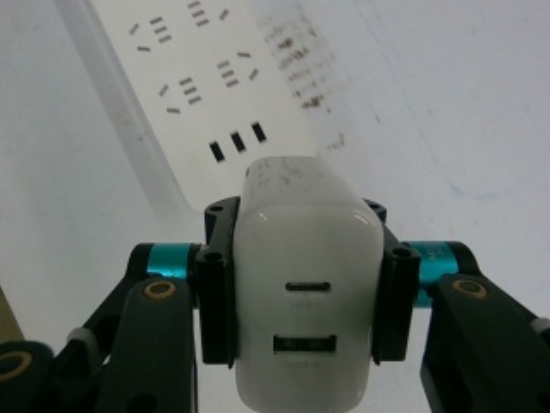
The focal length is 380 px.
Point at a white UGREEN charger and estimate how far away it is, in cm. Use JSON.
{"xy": [310, 236], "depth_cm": 7.3}
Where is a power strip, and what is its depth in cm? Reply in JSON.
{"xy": [226, 117], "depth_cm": 22.6}
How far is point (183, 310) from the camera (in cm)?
6.5
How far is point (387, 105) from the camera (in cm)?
26.4
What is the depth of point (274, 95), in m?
0.23
